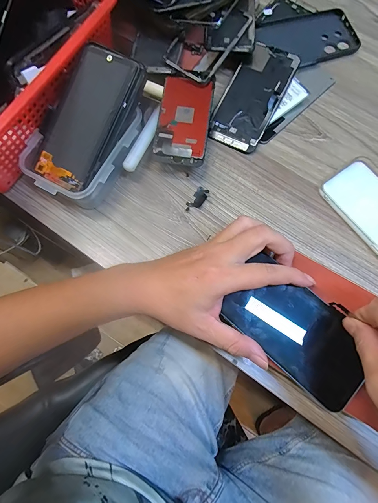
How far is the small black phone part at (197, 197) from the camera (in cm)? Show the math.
Edges: (205, 188), (187, 211)
Physical size across the line of sight ~ 3.6 cm
Size in pixels = sqrt((205 - 187)**2 + (211 - 188)**2) = 29 px
Focal length ~ 280 px
Depth = focal length * physical size / size in pixels = 280 * 3.6 / 29 = 34.8 cm
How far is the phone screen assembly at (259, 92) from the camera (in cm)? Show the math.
Edges: (278, 49), (226, 145)
Physical size across the line of sight ~ 14.6 cm
Size in pixels = sqrt((278 - 226)**2 + (145 - 49)**2) = 109 px
Depth = focal length * physical size / size in pixels = 280 * 14.6 / 109 = 37.5 cm
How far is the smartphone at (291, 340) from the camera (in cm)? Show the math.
Edges: (229, 294), (350, 400)
Physical size across the line of sight ~ 15.5 cm
Size in pixels = sqrt((350 - 229)**2 + (400 - 294)**2) = 161 px
Depth = focal length * physical size / size in pixels = 280 * 15.5 / 161 = 27.0 cm
